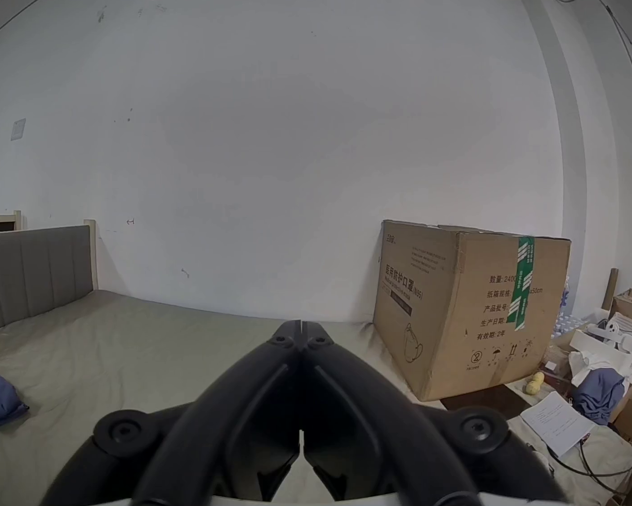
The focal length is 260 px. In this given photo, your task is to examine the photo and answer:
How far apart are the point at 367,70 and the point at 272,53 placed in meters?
0.490

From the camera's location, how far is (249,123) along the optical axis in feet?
3.438

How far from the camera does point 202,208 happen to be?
1.098 meters

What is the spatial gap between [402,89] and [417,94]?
0.083 metres

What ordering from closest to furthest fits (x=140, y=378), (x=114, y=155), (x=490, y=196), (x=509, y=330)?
(x=140, y=378), (x=509, y=330), (x=114, y=155), (x=490, y=196)

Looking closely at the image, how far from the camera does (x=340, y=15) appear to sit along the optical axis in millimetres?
964

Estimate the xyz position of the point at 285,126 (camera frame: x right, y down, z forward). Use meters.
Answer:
(-0.135, -0.575, 1.064)

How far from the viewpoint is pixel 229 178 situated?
108.6 cm

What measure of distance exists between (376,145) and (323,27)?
710mm

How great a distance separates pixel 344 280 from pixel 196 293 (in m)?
0.721

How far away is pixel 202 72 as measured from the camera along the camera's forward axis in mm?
974

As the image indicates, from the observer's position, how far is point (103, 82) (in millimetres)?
906

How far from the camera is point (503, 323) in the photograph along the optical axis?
613 millimetres

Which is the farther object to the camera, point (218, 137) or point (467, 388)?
point (218, 137)

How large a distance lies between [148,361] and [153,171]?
0.889 m

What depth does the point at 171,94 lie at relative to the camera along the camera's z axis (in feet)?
3.215

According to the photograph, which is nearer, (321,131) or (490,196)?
(321,131)

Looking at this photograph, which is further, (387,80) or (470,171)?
(470,171)

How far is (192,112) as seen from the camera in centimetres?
101.1

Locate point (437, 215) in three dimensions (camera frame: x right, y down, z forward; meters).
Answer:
(0.615, -0.174, 1.191)

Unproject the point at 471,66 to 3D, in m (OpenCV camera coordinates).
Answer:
(0.957, -1.047, 1.053)

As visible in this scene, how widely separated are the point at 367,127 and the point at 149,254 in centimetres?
125.0

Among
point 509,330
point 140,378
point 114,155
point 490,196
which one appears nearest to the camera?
point 140,378
